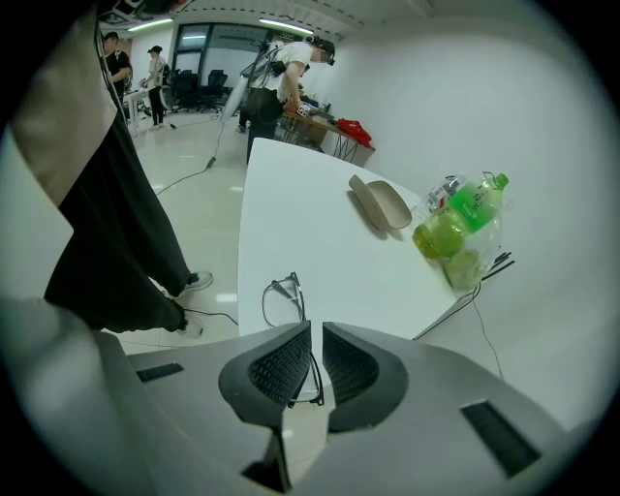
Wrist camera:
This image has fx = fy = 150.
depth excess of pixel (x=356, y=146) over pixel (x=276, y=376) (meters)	1.555
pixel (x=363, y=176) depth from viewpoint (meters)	0.508
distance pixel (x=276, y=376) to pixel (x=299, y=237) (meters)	0.184
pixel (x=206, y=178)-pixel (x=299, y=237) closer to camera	pixel (x=299, y=237)
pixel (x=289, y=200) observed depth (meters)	0.263
